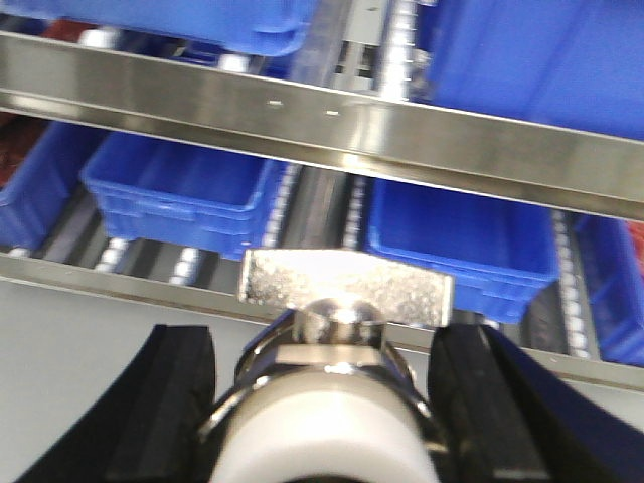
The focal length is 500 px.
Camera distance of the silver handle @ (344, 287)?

99 mm

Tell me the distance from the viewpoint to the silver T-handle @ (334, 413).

89 mm

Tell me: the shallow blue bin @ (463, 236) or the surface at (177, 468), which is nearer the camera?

the surface at (177, 468)

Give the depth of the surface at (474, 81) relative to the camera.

455 mm

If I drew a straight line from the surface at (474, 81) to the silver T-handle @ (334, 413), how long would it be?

425 mm

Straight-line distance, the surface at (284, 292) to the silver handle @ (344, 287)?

12 mm

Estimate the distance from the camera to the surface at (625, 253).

950 mm

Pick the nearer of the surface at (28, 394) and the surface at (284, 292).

the surface at (284, 292)

